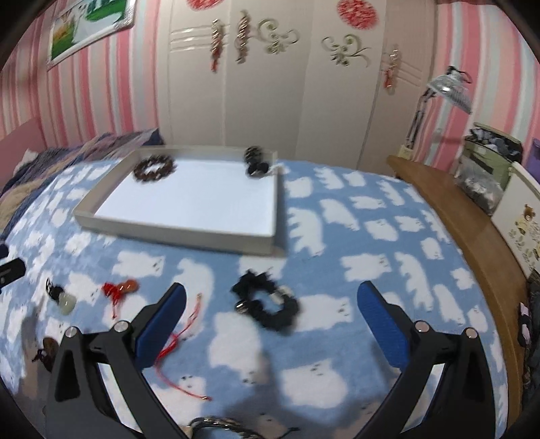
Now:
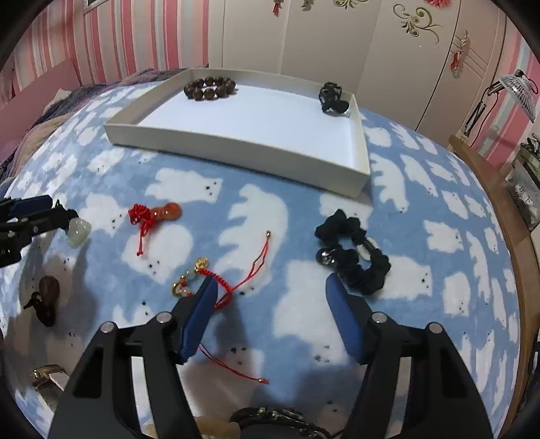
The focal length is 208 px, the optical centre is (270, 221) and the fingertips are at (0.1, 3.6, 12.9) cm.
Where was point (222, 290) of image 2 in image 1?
[170, 338]
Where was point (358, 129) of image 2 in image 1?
[274, 190]
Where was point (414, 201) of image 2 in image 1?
[331, 242]
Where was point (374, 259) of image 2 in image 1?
[285, 302]
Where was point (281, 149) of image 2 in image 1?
[203, 231]
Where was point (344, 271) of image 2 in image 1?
[256, 316]
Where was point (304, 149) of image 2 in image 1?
[221, 226]
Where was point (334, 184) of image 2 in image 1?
[248, 248]
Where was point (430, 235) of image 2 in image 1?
[348, 269]
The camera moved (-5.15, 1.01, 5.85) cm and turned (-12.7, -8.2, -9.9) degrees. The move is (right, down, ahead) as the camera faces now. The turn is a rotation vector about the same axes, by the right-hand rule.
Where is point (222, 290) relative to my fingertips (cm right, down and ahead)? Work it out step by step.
Same point in image 1: (170, 338)
Lens distortion: too large to triangulate
Depth by eye ≈ 13.5 cm
Right of the camera ≈ -3.3 cm
Down from the camera ≈ 4.7 cm
Offset = (right, down, depth) - fingertips = (-3.3, 4.7, 13.5) - (0.1, 3.6, 12.9) = (-3.4, 1.1, 0.6) cm
If I closed now, would that point be between the fingertips? maybe
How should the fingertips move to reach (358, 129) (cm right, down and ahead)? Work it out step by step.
Same point in image 1: (274, 190)
Lens distortion: too large to triangulate
Depth by eye ≈ 23.6 cm
Right of the camera ≈ 11.5 cm
Down from the camera ≈ -12.1 cm
Offset = (right, down, depth) - fingertips = (11.5, -12.1, 23.6) - (0.1, 3.6, 12.9) = (11.4, -15.7, 10.7) cm
If I closed now, would that point be between the fingertips? no
